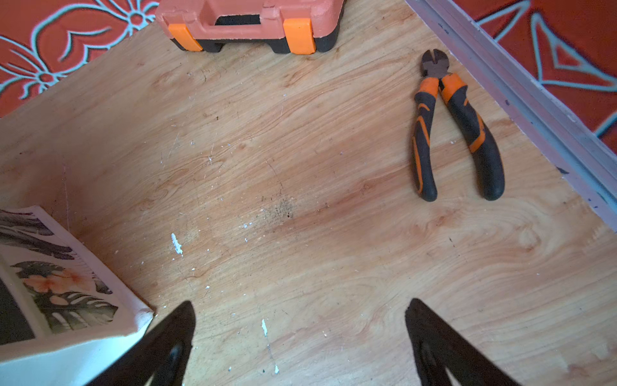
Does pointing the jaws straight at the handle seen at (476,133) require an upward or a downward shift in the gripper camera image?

up

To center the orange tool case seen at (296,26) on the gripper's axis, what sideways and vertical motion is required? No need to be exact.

8 millimeters to the left and 133 millimeters up

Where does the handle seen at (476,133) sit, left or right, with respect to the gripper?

right

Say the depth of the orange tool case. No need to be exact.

about 255 millimeters

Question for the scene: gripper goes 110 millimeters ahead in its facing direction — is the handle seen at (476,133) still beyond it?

yes

